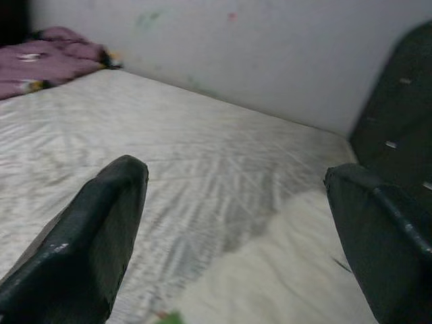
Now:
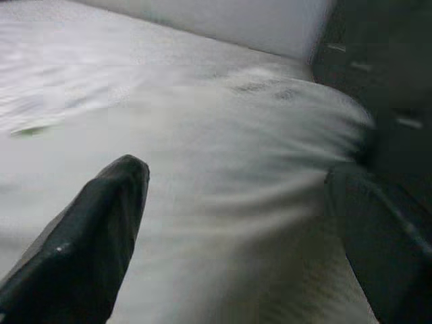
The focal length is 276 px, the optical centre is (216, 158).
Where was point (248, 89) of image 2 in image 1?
hidden
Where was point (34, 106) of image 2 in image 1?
hidden
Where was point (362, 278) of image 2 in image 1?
on the gripper
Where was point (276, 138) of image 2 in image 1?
out of view
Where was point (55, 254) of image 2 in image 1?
on the gripper
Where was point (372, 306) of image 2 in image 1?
on the gripper
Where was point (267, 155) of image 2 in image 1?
out of view
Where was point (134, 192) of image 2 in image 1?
on the gripper
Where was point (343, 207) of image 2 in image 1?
on the gripper
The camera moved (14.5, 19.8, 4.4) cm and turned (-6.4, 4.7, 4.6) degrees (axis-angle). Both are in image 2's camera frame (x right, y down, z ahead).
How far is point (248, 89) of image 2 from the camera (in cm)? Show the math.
In image 1: hidden, so can't triangulate
Estimated depth ≈ 39.9 cm
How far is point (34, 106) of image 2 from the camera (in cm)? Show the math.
In image 1: hidden, so can't triangulate
Estimated depth ≈ 55.9 cm
